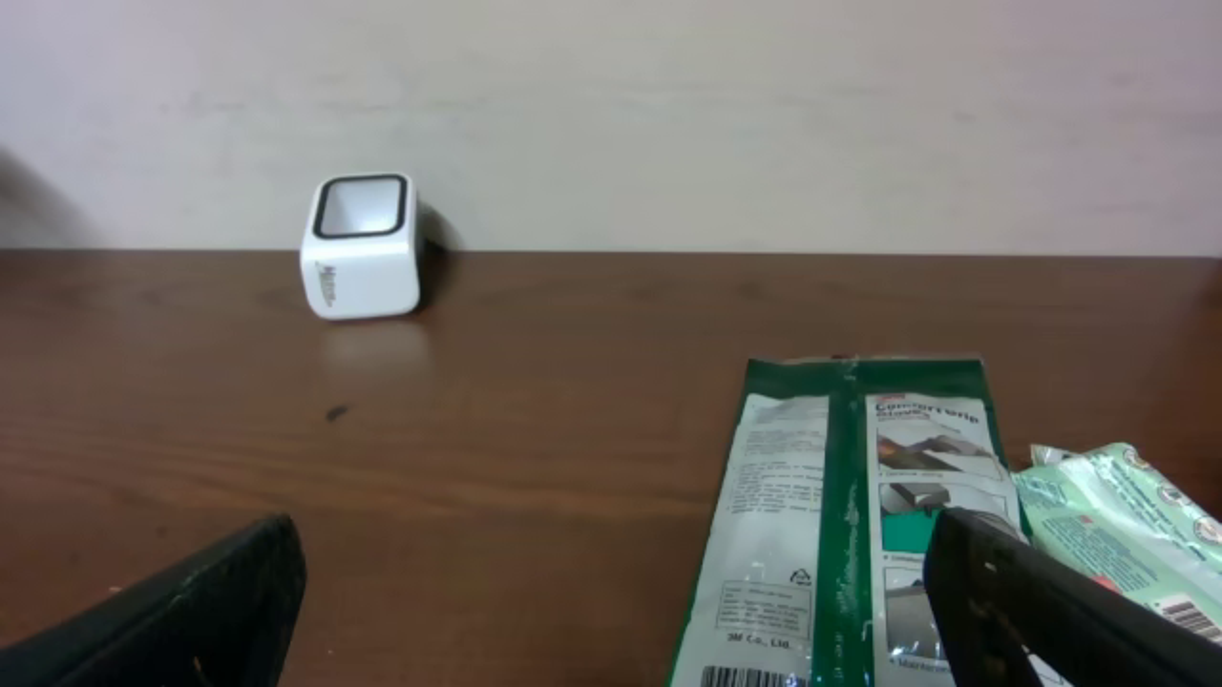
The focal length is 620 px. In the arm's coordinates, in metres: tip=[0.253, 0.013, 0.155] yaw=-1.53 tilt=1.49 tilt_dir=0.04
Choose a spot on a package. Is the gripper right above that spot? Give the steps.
Package: pixel (1121, 527)
Spot straight below the gripper: below the image
Offset right in the image ≈ 0.228 m
Offset up in the image ≈ 0.137 m
Image right, in the arm's axes = (cos(yaw), sin(yaw)) = (cos(-1.53), sin(-1.53)) = (0.041, -0.999)
Image up, in the arm's axes = (-sin(yaw), cos(yaw)) = (0.999, 0.041)
Move = offset right * image right + offset up * image up = 0.228 * (0.041, -0.999) + 0.137 * (0.999, 0.041) = (0.146, -0.222) m
Target = tip + move = (0.253, 0.013) + (0.146, -0.222) = (0.399, -0.209) m
Length of the move = sqrt(0.146^2 + (-0.222)^2) = 0.266 m
Lined up (within 0.02 m)? 0.266 >= 0.02, so no
